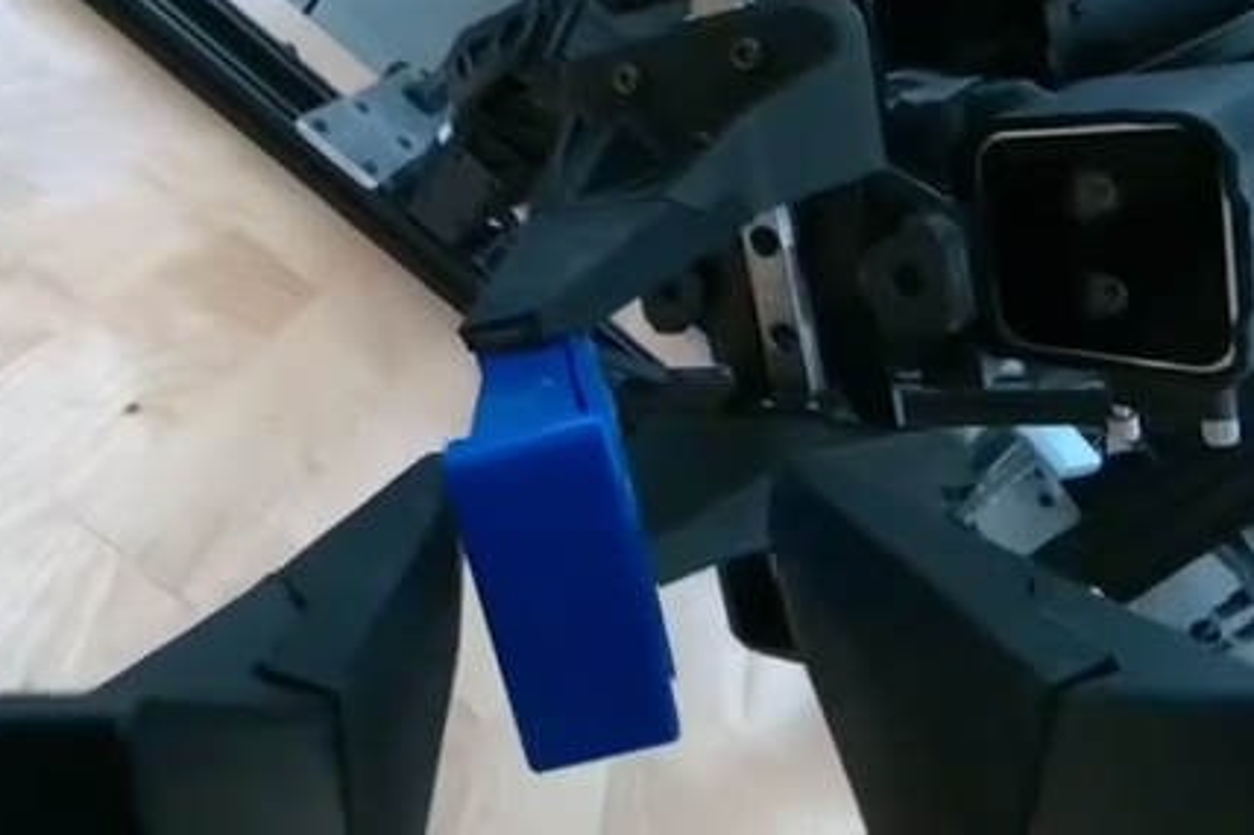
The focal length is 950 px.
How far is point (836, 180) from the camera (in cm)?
15.3
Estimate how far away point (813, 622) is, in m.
0.093
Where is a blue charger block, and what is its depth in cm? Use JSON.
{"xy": [555, 540], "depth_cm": 8.5}
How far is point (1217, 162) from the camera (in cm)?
14.3
